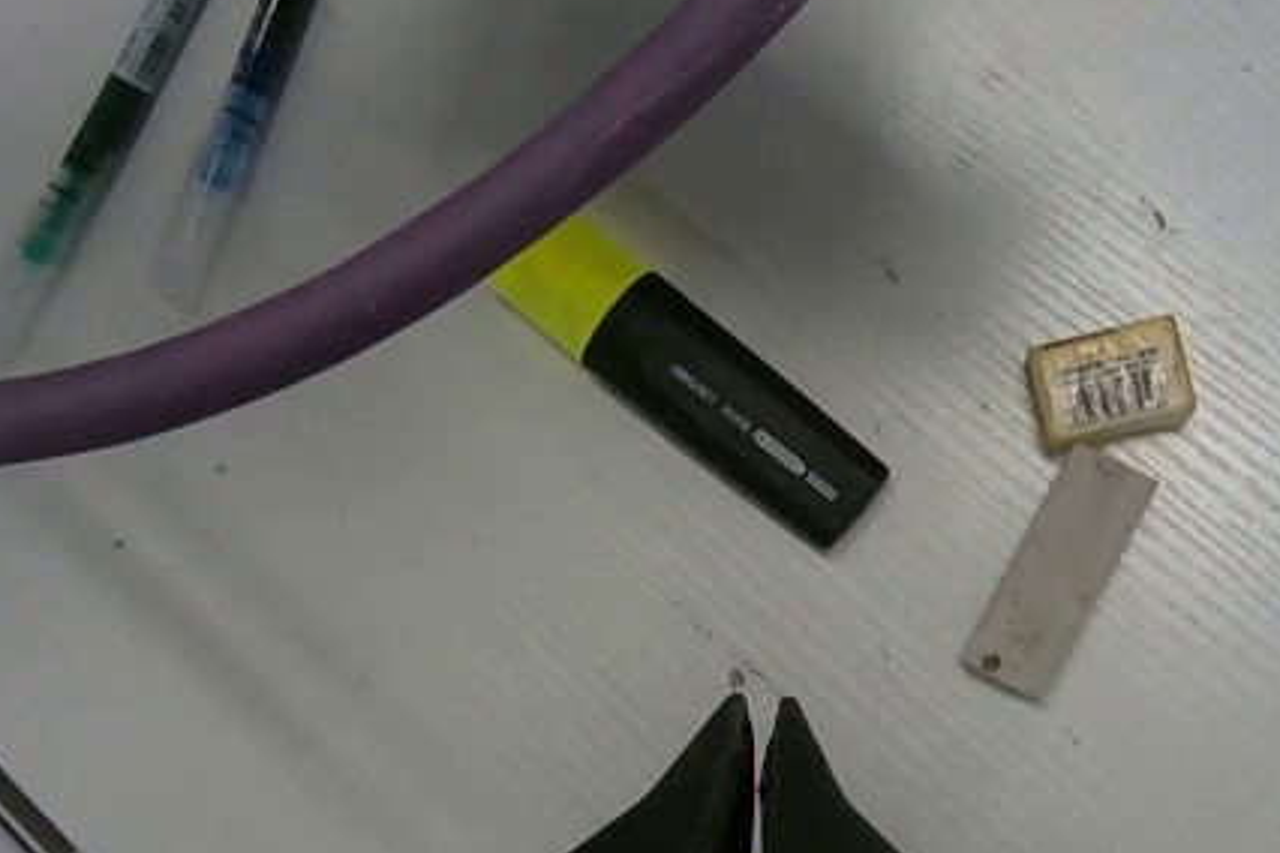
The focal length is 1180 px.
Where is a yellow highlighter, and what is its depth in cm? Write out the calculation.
Pixel: (578, 283)
Endpoints: (656, 422), (728, 333)
Apparent size = √((728 - 656)² + (422 - 333)²) = 114 px
Real size ≈ 2.6 cm
Depth = focal length × real size / apparent size = 1180 × 2.6 / 114 = 26.9 cm
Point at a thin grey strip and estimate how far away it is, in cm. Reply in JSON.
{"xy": [31, 830], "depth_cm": 30.7}
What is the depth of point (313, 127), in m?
0.300
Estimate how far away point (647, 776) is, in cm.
28.1
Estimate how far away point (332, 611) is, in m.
0.295
